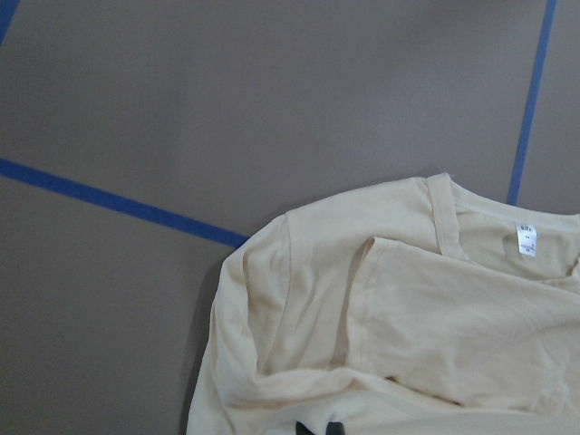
I want to know how far point (4, 319) is from the camera. Measure in centimeters. -> 25.1 centimetres
Checking: how far is point (240, 294) from my camera right now? Measure in centimeters. -> 28.0 centimetres
Please tell me the depth of point (201, 16) as seen from the camera. Measure in centimeters. -> 29.7 centimetres
